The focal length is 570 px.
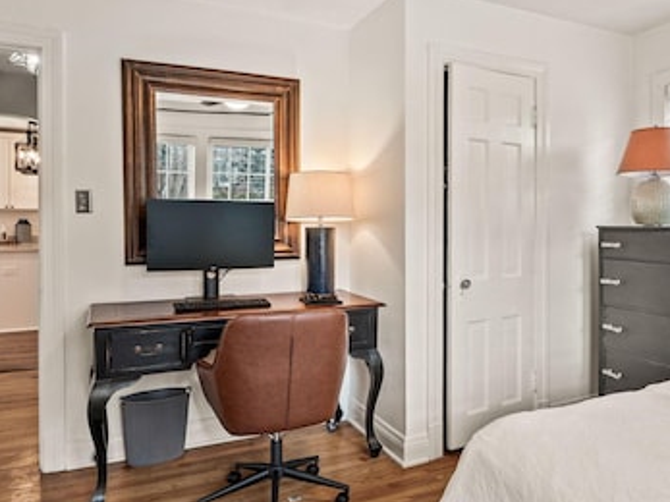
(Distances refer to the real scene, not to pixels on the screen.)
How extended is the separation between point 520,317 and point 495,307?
207mm

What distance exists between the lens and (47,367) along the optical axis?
3.12m

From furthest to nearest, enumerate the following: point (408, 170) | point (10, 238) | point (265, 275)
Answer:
point (10, 238) > point (265, 275) > point (408, 170)

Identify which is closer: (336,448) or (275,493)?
(275,493)

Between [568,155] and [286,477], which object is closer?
[286,477]

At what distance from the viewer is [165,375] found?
10.9 ft

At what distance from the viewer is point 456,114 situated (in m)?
2.96

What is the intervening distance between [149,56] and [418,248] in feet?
5.81

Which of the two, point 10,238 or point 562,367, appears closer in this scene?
point 562,367

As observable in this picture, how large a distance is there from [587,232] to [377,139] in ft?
4.84

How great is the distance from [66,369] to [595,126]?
3.33 metres

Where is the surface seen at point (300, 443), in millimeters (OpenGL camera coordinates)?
(-175, -1085, -3322)

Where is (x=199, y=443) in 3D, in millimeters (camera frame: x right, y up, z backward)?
(-733, -1076, -3378)

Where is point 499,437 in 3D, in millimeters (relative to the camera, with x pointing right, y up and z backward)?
(422, -472, -1416)

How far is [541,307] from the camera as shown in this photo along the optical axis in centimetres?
328

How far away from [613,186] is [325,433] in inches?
94.5

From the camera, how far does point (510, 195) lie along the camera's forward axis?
315 cm

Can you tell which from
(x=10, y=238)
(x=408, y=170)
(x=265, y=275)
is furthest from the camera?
(x=10, y=238)

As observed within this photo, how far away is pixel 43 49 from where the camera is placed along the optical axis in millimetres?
3023

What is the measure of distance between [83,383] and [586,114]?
10.7ft

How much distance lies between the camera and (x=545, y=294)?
3.29m

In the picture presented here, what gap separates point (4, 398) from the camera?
4.35 metres

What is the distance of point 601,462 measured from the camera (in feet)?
3.90
